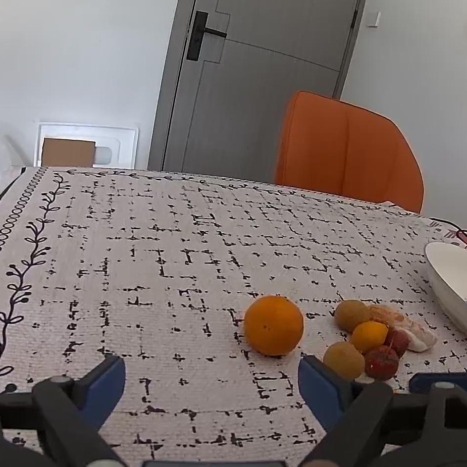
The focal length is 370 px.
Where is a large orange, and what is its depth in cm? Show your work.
Pixel: (273, 324)
Endpoints: (249, 306), (297, 345)
Span in the image = sqrt((297 - 249)^2 + (345 - 306)^2) = 62 px
Real span ≈ 3.9 cm
Depth = focal length * real span / span in the image = 370 * 3.9 / 62 = 23.3 cm
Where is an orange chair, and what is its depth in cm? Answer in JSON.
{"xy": [349, 152], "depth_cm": 84.8}
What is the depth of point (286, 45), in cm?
146.0
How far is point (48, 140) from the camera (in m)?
1.43
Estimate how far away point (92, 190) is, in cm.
39.7
